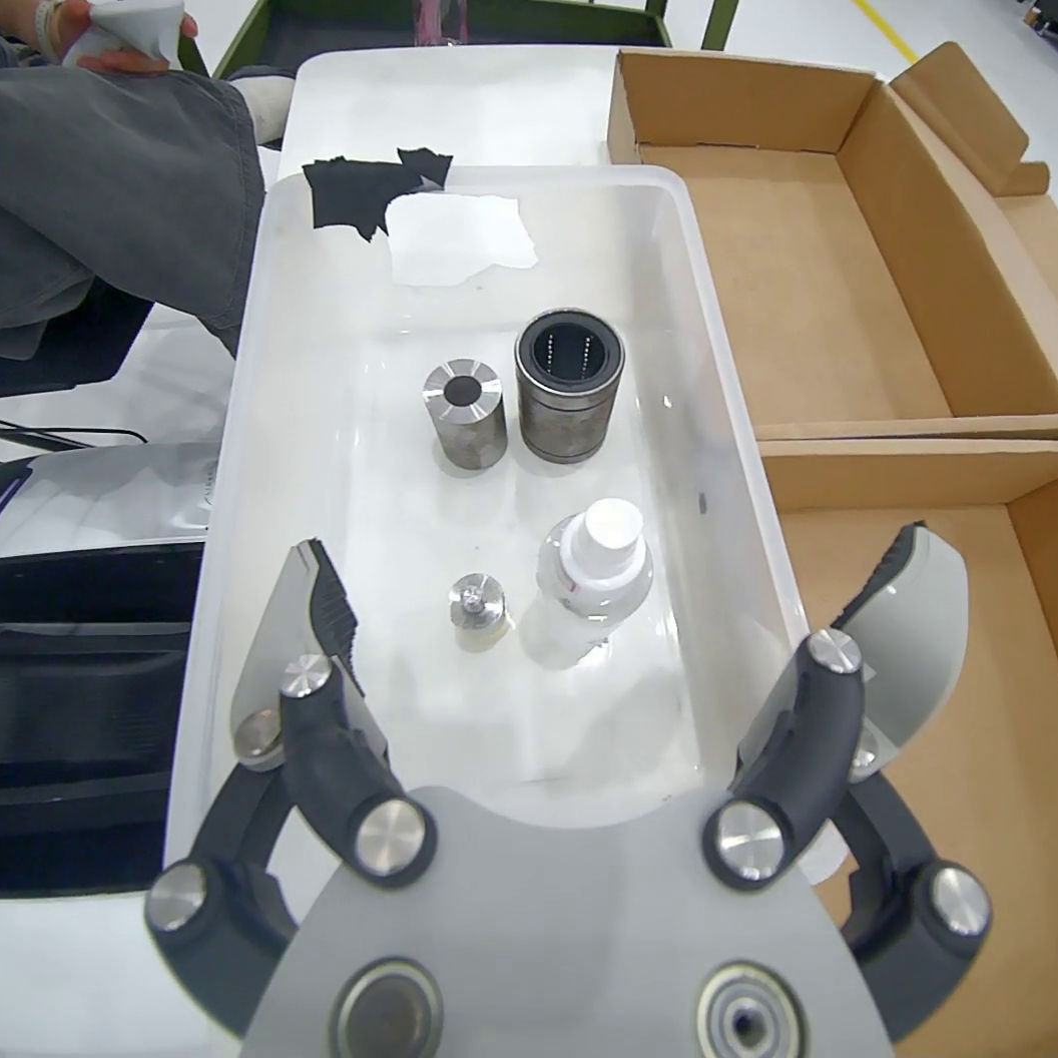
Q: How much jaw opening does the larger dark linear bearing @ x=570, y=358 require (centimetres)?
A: 4.6
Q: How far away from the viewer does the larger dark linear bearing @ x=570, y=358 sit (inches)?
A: 9.9
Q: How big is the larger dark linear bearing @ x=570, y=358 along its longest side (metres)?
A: 0.080
